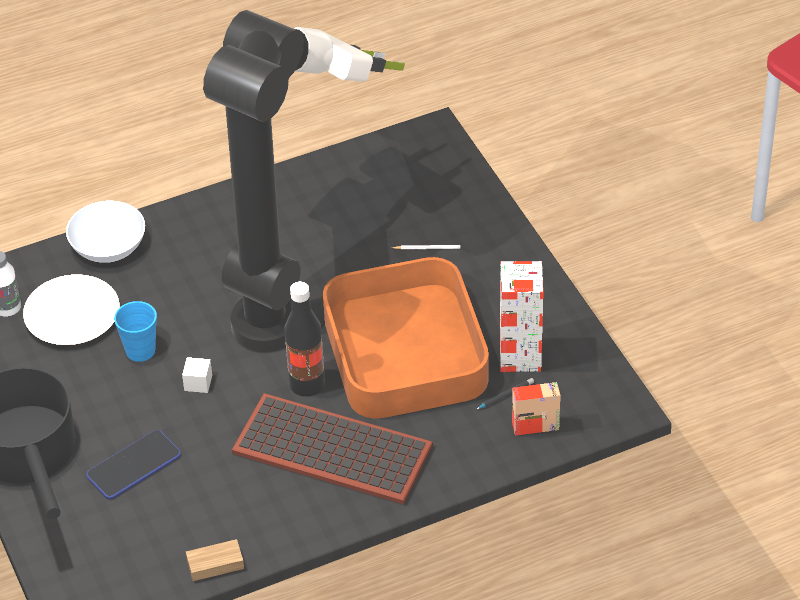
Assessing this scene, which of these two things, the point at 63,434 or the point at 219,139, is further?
the point at 219,139

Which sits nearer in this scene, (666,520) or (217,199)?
(217,199)

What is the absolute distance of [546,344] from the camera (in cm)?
404.2

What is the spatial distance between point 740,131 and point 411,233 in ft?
4.720

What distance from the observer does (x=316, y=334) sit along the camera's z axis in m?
3.881

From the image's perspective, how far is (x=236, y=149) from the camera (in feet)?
12.299

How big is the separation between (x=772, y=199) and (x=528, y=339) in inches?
58.81

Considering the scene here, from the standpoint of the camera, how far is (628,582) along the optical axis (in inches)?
180.08

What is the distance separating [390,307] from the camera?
13.468 feet

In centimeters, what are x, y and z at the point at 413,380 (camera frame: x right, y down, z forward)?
(2.3, 13.5, 399.0)

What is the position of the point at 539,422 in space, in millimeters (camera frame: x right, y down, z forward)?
(228, 200, 3891)

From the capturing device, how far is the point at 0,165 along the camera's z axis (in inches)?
212.92

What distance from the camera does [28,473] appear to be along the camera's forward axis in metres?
3.846

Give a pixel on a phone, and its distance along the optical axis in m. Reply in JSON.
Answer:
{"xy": [133, 464], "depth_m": 3.874}

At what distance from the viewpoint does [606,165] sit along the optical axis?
5361 millimetres

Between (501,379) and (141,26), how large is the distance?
6.773 ft

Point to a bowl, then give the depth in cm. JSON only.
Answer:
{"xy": [105, 231], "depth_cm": 424.5}

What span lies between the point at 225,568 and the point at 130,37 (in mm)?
2269

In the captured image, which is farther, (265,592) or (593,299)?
(593,299)
